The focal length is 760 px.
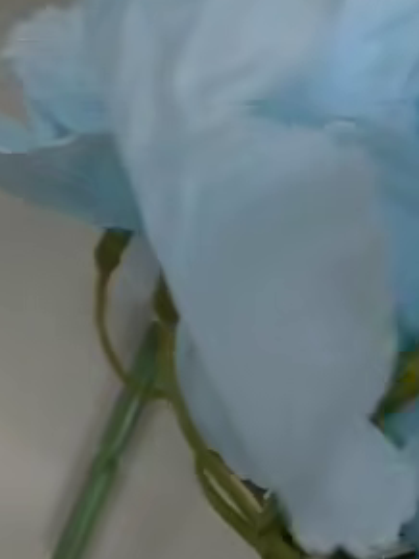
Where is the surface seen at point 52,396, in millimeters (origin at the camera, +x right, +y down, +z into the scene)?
(-30, 23, 143)

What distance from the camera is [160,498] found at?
14.4 centimetres

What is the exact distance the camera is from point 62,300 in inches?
5.49

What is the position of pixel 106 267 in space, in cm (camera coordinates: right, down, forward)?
(-1.8, -0.2, 13.4)

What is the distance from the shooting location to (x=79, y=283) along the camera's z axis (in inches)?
5.45

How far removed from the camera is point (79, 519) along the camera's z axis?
0.144m

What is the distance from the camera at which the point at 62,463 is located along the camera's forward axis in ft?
0.475

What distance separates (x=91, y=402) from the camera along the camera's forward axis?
0.466 ft

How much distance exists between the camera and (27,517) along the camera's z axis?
0.484 feet

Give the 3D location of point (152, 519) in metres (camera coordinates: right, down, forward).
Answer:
(-0.011, 0.047, 0.145)

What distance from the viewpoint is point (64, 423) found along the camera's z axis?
14.3 centimetres

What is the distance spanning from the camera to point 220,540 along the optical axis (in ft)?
0.474
